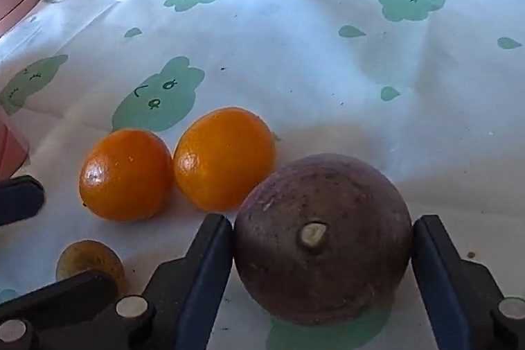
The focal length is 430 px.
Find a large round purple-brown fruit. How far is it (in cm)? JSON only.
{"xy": [323, 233], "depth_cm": 9.8}
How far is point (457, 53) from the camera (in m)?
0.207
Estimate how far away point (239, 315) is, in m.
0.129
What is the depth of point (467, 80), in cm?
19.3
